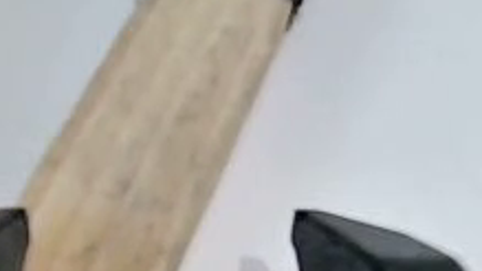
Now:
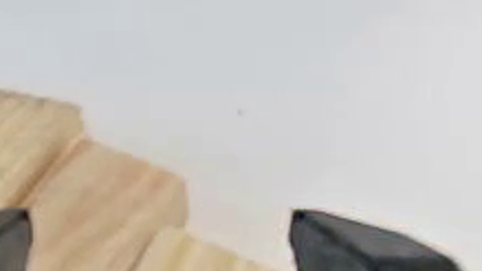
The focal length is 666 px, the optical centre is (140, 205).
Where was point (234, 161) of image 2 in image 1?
out of view
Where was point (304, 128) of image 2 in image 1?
out of view
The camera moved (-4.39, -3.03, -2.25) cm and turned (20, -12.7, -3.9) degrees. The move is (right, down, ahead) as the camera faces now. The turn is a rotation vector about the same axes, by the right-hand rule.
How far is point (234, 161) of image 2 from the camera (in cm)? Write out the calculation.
In image 1: out of view, so can't triangulate
Depth by eye ≈ 21.3 cm
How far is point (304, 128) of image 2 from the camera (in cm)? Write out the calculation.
In image 1: out of view, so can't triangulate
Depth by eye ≈ 22.2 cm
